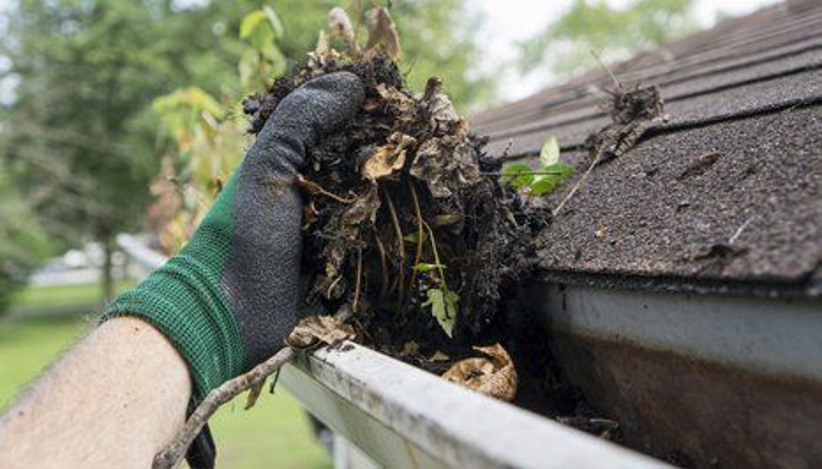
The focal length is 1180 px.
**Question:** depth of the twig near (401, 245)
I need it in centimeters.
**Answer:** ~66.6 centimeters.

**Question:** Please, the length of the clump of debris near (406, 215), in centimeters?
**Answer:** ~24.0 centimeters.

